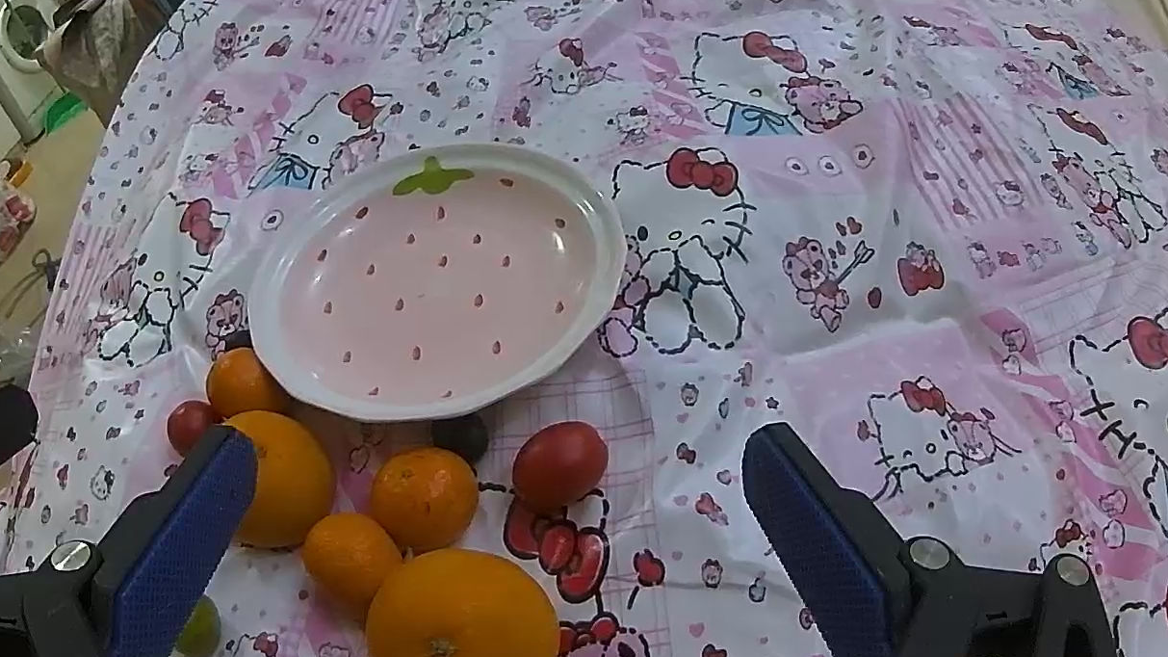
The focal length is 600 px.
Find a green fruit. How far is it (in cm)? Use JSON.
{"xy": [198, 640], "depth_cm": 18.3}
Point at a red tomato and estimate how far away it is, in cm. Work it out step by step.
Pixel: (562, 461)
Edges: (516, 490), (602, 439)
Span in pixels = sqrt((602 - 516)^2 + (490 - 439)^2) = 100 px
True span ≈ 3.9 cm
Depth = focal length * true span / span in pixels = 600 * 3.9 / 100 = 23.4 cm
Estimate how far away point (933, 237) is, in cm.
25.8
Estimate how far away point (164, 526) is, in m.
0.07
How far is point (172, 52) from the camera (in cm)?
49.5
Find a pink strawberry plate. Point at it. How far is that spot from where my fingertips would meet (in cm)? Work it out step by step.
Where the fingertips would meet: at (504, 426), depth ≈ 12.9 cm
Pink strawberry plate: at (439, 278), depth ≈ 32.7 cm
Ahead = object depth - fingertip depth = 32.7 - 12.9 = 19.8 cm
Right of the fingertips ≈ -3.4 cm
Down from the fingertips ≈ -2.7 cm
Total distance = sqrt(ahead^2 + right^2 + down^2) = sqrt(19.8^2 + (-3.4)^2 + (-2.7)^2) = 20.3 cm
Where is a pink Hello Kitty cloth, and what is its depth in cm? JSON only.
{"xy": [932, 218], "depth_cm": 26.4}
